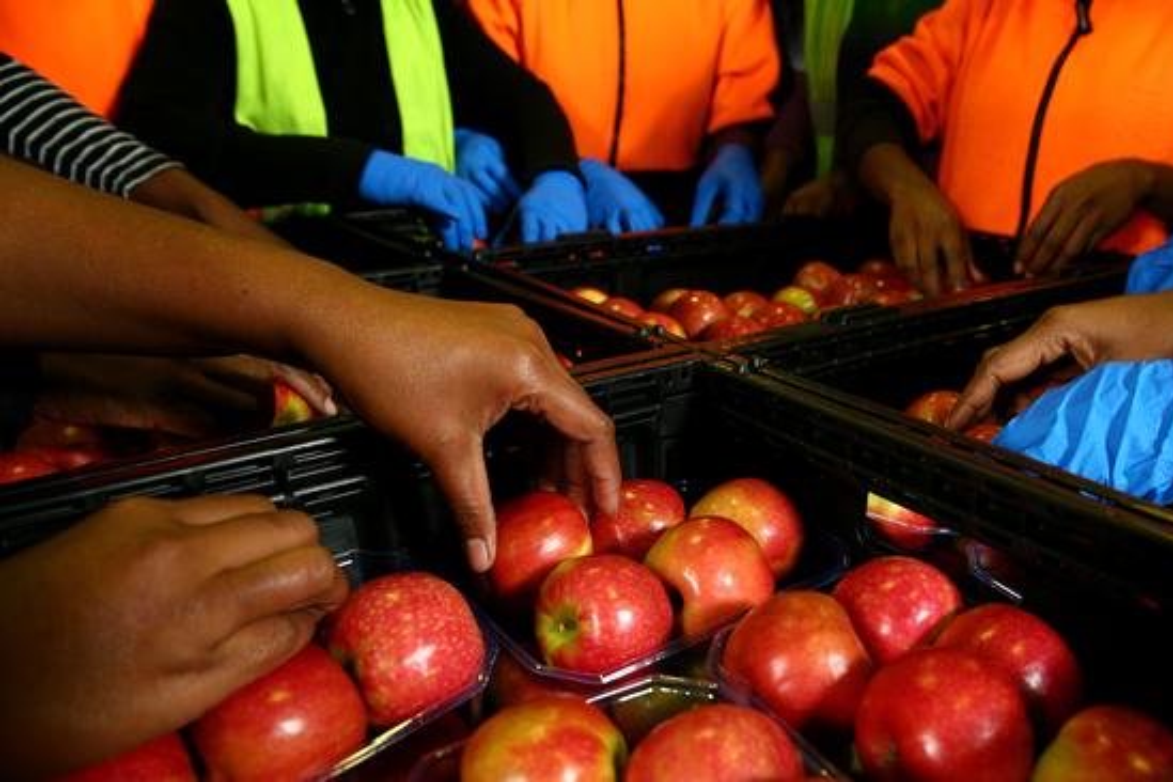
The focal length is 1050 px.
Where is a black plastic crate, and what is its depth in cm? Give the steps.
Pixel: (765, 270)
Edges: (477, 263), (1118, 283)
Size in the image = √((1118 − 477)² + (283 − 263)²) = 641 px
True size ≈ 60.5 cm
Depth = focal length × true size / size in the image = 1050 × 60.5 / 641 = 99.1 cm
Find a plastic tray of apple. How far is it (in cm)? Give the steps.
Pixel: (642, 565)
Edges: (475, 599), (838, 539)
Size in the image = √((838 − 475)² + (599 − 539)²) = 368 px
True size ≈ 18.1 cm
Depth = focal length × true size / size in the image = 1050 × 18.1 / 368 = 51.6 cm
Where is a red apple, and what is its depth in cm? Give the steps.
Pixel: (409, 644)
Edges: (336, 616), (481, 671)
Size in the image = √((481 − 336)² + (671 − 616)²) = 155 px
True size ≈ 6.6 cm
Depth = focal length × true size / size in the image = 1050 × 6.6 / 155 = 44.7 cm
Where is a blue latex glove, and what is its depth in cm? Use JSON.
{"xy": [1169, 430], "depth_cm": 58.1}
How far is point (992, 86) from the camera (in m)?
1.143
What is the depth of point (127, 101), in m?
1.078
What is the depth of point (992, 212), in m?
1.170
